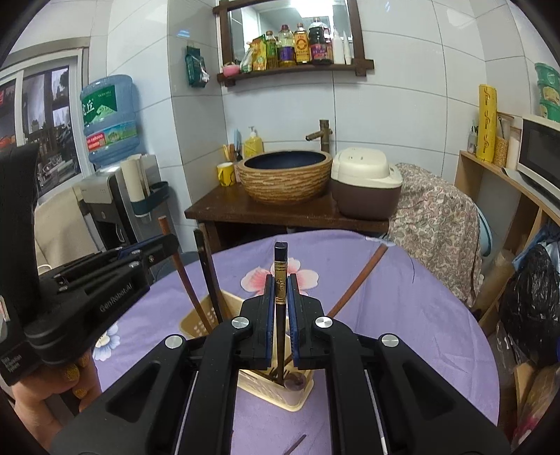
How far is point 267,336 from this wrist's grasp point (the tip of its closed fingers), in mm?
61

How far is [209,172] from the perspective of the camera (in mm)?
996

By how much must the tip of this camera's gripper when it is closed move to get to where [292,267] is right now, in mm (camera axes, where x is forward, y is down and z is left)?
(352, 57, -25)

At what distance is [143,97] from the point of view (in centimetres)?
67.7

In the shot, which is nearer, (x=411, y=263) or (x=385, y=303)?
(x=385, y=303)

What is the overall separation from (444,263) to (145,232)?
120.8 cm

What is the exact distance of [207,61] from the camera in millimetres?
797

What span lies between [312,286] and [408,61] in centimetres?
106.7

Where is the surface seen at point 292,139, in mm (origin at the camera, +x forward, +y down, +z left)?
(1028, -438, -61)

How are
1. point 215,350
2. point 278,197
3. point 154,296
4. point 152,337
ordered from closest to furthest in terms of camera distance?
1. point 215,350
2. point 152,337
3. point 154,296
4. point 278,197

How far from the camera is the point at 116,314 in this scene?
74mm

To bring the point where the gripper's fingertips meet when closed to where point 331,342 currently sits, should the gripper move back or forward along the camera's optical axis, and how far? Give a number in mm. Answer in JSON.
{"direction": "back", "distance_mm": 67}

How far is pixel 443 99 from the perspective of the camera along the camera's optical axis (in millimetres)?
685

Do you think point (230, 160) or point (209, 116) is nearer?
point (209, 116)

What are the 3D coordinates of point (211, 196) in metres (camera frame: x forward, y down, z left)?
(0.950, -0.135, 0.316)

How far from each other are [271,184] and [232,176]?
0.408 meters

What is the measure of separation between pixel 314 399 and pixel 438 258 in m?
0.659

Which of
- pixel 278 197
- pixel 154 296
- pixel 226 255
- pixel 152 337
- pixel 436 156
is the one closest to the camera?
pixel 152 337

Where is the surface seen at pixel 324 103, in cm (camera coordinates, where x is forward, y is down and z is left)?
(89.3, -58.3, -21.1)

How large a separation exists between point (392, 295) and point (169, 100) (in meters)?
0.968

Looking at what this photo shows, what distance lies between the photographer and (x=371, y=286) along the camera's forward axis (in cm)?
40.0

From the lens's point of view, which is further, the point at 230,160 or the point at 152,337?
the point at 230,160

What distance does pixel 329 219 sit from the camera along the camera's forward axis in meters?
0.675

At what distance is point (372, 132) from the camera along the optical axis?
901mm

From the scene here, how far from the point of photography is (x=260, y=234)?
1105 mm

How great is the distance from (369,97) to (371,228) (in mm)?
648

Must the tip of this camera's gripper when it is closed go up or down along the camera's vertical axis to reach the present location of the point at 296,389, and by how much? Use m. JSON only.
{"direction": "down", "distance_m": 0.102}
